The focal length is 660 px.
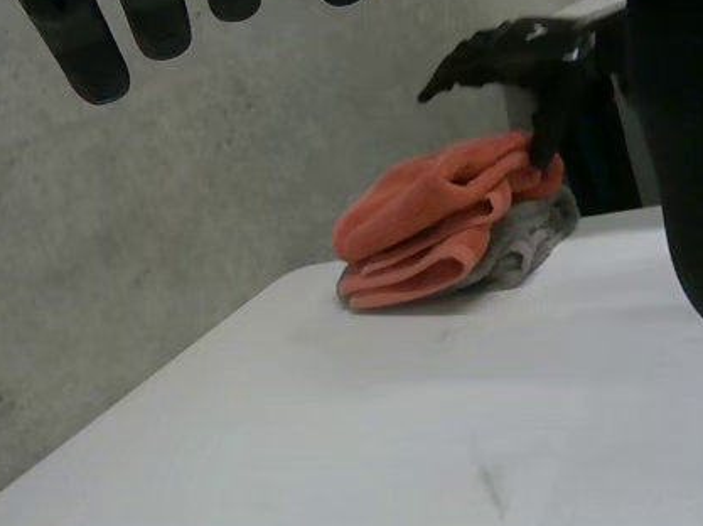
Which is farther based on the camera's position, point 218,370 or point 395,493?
point 218,370

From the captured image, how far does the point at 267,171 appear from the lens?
988mm

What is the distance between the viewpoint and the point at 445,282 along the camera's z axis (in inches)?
23.81

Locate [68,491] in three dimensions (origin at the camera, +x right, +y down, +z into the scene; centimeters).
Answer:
(-24.9, 20.1, 58.6)

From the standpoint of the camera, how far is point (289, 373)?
0.634 m

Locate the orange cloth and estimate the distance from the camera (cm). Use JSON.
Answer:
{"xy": [435, 221], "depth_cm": 61.5}

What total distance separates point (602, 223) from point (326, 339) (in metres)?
0.307

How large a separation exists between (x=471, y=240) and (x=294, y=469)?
0.242m

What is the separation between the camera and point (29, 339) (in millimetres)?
691

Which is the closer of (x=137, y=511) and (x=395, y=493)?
(x=395, y=493)

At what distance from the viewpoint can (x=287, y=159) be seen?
102.4 centimetres

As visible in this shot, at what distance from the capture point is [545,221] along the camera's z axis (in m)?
0.650

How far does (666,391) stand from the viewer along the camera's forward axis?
39.6 cm

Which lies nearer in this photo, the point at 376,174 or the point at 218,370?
the point at 218,370

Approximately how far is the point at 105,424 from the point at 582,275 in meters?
0.510

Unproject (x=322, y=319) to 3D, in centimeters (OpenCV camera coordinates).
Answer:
(-3.1, 6.2, 73.6)

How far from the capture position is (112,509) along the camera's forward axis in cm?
52.2

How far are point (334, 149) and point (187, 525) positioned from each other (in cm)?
75.9
